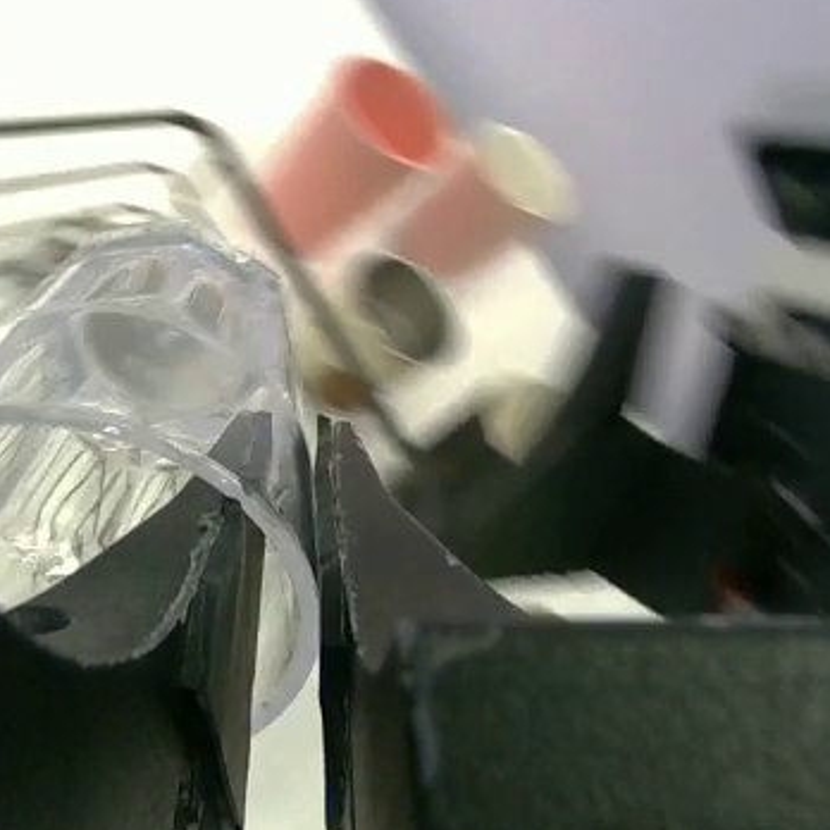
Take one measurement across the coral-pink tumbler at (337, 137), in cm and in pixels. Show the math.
Real size: about 7.2 cm
Edges: (311, 105), (384, 196)
Size in pixels = sqrt((384 - 311)^2 + (196 - 105)^2) = 117 px
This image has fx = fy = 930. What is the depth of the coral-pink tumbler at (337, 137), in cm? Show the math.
Distance from the camera = focal length * real size / size in pixels = 930 * 7.2 / 117 = 57.2 cm
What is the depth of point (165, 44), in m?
0.683
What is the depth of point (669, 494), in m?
0.278
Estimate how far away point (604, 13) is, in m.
0.789
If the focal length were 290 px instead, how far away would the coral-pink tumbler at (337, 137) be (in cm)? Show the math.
Distance from the camera = focal length * real size / size in pixels = 290 * 7.2 / 117 = 17.8 cm
